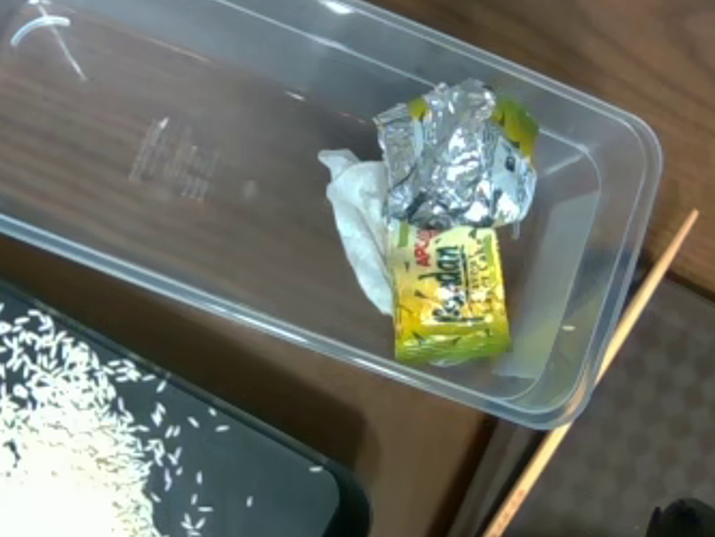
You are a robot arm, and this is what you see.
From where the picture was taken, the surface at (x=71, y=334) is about 13.2 inches away.
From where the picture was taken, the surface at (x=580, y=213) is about 12.8 inches away.
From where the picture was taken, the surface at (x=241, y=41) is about 13.2 inches away.
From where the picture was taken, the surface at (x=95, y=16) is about 14.0 inches away.
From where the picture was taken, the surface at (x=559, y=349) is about 11.7 inches away.
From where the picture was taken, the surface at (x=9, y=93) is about 13.7 inches away.
